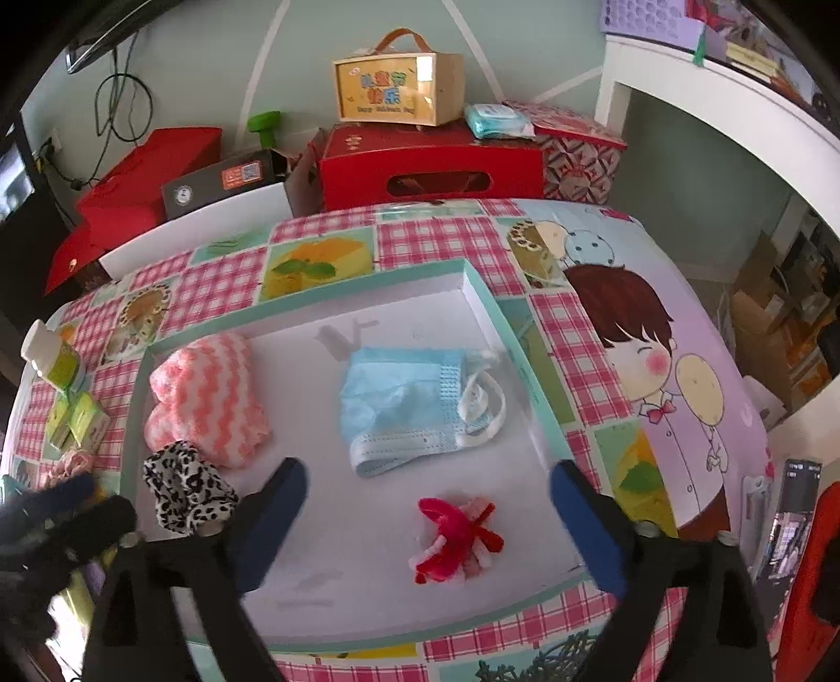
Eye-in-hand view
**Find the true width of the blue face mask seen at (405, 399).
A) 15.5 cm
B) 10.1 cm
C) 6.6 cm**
C

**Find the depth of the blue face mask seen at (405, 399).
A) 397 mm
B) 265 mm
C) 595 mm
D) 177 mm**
D

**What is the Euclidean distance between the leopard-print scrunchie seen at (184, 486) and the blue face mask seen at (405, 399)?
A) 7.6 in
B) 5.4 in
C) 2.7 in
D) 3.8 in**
B

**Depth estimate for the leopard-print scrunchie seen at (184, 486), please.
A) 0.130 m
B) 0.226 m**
A

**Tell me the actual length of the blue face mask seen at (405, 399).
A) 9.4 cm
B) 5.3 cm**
A

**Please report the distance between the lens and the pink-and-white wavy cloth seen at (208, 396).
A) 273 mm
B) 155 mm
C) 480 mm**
B

